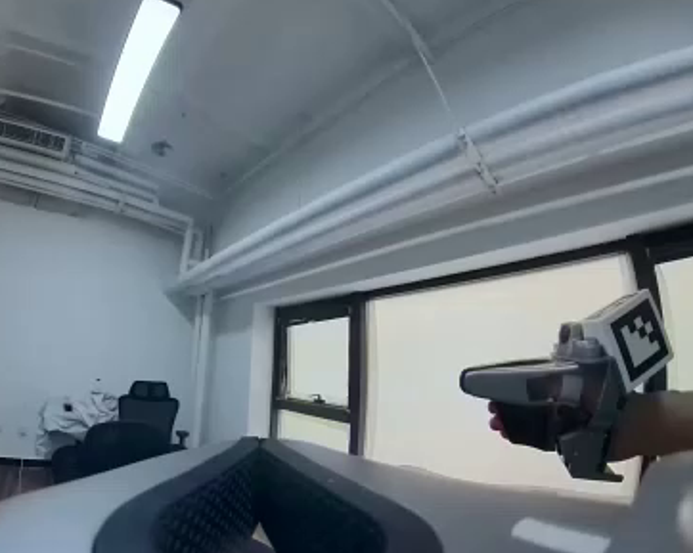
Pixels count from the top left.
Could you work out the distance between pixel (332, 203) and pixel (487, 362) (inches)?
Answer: 47.5 inches.
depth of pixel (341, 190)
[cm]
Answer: 133.4 centimetres.
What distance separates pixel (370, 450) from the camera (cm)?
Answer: 184.4 centimetres.
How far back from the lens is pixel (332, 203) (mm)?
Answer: 1368 millimetres.
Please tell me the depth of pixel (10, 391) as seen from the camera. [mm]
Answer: 1227 millimetres.
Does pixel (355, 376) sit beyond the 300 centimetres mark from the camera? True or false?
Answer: False.
